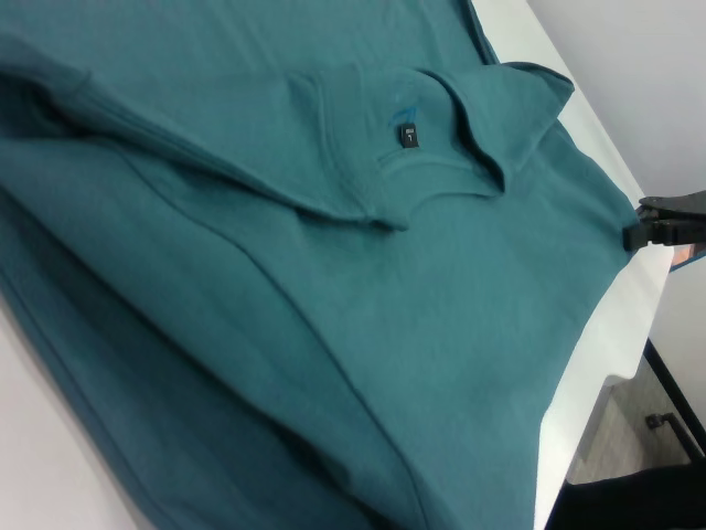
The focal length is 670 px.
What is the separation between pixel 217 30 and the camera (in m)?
0.31

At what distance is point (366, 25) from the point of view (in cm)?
43.9

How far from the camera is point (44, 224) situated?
0.20 meters

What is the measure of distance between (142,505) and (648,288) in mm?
580

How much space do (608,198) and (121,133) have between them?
0.45 meters

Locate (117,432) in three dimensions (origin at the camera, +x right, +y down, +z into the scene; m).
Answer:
(-0.064, 0.046, 0.191)

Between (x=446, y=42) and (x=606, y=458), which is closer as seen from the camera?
(x=446, y=42)

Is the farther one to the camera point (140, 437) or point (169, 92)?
point (169, 92)

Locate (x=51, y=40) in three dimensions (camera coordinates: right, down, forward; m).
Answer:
(-0.101, -0.079, 0.233)

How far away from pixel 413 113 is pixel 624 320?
277mm

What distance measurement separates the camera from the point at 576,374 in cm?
44.8

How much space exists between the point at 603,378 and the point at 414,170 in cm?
21.3

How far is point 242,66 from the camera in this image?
0.31 meters

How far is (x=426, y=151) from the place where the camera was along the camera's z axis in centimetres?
41.5

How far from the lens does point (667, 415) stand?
8.227 feet

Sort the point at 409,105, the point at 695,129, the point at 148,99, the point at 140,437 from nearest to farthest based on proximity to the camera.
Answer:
the point at 140,437
the point at 148,99
the point at 409,105
the point at 695,129

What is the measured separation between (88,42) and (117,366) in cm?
12.3

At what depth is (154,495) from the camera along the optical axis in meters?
0.19

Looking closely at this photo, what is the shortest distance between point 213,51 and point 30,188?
13.4cm

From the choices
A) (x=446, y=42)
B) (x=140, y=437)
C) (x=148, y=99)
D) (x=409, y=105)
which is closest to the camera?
(x=140, y=437)

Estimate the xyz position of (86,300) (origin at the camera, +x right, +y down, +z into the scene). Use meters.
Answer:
(-0.076, 0.009, 0.200)

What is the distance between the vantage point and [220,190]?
0.844 ft

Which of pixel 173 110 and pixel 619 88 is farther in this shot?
pixel 619 88
